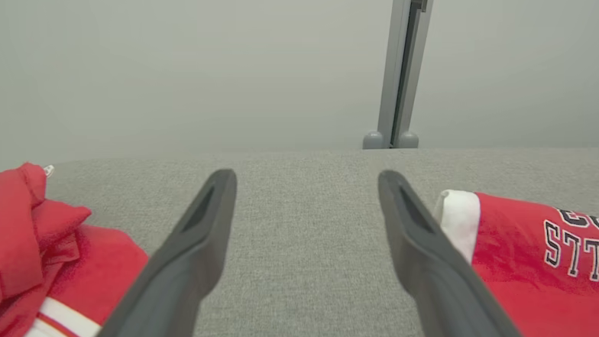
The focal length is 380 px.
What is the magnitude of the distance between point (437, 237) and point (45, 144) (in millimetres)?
846

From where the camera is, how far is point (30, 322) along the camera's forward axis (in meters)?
0.22

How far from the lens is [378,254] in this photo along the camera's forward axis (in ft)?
0.89

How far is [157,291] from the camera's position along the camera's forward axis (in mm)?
69

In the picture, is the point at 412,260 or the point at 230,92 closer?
the point at 412,260

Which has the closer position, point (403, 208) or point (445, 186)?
point (403, 208)

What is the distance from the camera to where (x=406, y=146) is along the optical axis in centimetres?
73.9

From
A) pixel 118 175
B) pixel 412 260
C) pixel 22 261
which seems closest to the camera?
pixel 412 260

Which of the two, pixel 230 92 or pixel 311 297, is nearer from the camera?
pixel 311 297

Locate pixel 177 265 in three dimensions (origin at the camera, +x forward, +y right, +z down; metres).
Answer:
(0.074, -0.023, 0.019)

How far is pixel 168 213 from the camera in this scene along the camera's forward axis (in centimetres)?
32.5

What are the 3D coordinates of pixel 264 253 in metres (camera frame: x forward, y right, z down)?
(0.278, -0.025, 0.062)

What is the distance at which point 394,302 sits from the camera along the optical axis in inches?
9.32

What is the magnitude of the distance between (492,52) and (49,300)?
2.294 ft

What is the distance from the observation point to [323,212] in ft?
1.04

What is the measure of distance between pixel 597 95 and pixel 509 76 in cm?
19.1

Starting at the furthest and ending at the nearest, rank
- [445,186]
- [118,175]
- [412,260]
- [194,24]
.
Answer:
1. [194,24]
2. [118,175]
3. [445,186]
4. [412,260]

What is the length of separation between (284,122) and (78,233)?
49.2cm

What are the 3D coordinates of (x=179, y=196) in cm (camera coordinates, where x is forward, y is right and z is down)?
(34.9, -10.9, 2.5)

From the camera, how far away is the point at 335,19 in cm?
61.1

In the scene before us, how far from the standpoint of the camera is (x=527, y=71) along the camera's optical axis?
2.144 feet

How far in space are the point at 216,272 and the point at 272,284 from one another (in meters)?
0.18

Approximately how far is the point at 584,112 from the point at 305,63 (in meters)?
0.56
